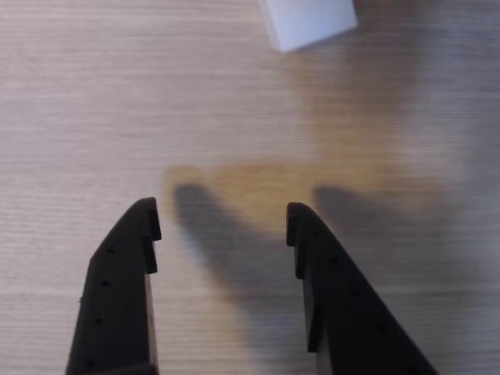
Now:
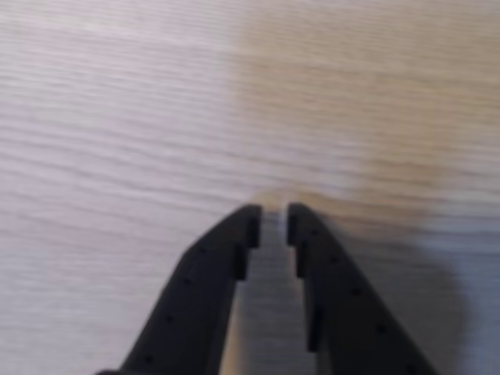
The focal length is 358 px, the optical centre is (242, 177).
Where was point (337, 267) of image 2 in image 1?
on the gripper
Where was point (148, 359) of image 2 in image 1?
on the gripper
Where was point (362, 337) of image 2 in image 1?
on the gripper
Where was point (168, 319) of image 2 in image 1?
on the gripper
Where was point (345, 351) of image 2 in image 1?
on the gripper
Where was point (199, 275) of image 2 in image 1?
on the gripper
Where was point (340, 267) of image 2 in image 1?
on the gripper
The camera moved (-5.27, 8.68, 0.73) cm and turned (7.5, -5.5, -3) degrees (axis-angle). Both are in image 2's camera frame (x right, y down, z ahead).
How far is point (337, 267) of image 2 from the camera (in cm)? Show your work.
Same point in image 1: it moves with the camera, so can't triangulate
Estimated depth ≈ 9.1 cm
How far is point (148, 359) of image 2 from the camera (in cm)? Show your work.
Same point in image 1: it moves with the camera, so can't triangulate
Estimated depth ≈ 6.3 cm
